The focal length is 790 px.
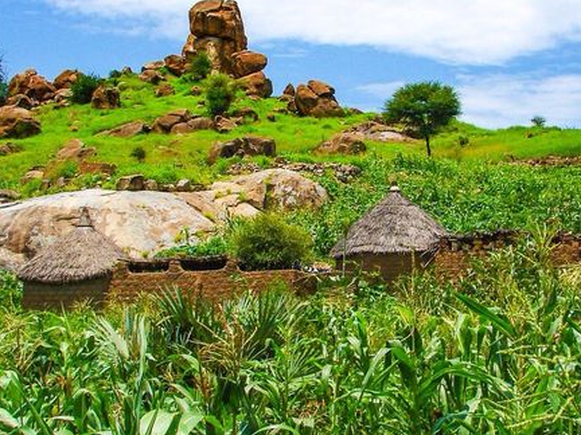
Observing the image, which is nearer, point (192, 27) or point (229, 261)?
point (229, 261)

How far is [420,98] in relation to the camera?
3973cm

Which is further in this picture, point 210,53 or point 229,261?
point 210,53

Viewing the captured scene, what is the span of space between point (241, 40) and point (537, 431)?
58462 mm

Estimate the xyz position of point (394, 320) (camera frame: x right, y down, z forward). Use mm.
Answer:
(655, 642, 4971)

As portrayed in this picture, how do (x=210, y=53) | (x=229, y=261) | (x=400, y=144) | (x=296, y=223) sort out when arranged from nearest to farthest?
(x=229, y=261), (x=296, y=223), (x=400, y=144), (x=210, y=53)

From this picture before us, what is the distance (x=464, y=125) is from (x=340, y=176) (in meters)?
19.7

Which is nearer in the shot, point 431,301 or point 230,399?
point 230,399

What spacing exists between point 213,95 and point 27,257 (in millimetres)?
27688

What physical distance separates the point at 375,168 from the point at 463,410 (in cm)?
2528

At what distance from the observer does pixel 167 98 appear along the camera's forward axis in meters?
49.5

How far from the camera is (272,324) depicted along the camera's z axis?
4.76 meters

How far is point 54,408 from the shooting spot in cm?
363

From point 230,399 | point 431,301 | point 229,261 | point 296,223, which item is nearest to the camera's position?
point 230,399

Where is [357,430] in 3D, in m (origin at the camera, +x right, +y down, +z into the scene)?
(0.29, 0.92, 3.46)

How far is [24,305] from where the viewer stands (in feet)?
46.5

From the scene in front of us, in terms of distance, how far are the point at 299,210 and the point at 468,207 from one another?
4589 millimetres

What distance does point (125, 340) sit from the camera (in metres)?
3.52

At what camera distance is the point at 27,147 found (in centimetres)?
3720

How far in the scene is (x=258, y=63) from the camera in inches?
2226

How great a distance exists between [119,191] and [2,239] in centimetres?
338

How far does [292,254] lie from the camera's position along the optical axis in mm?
15001

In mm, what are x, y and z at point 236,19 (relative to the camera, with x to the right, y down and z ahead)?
(-4175, -15205, 59473)
